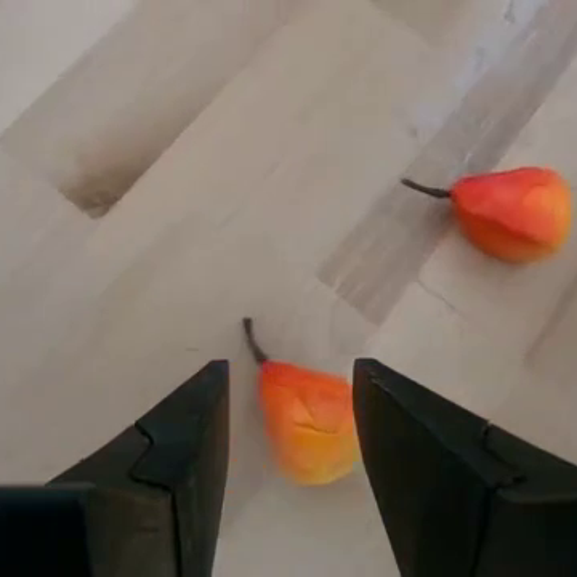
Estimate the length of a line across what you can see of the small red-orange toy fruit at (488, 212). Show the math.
True size: about 2.6 cm
Edge pixels: (485, 176), (492, 255)
Size in pixels = sqrt((492 - 485)^2 + (255 - 176)^2) = 79 px
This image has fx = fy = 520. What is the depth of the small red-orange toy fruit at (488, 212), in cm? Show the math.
Depth = focal length * true size / size in pixels = 520 * 2.6 / 79 = 17.1 cm
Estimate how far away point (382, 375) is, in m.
0.095
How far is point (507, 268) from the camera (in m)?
0.176
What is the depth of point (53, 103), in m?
0.177
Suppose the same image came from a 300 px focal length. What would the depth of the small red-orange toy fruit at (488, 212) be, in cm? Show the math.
Depth = focal length * true size / size in pixels = 300 * 2.6 / 79 = 9.9 cm
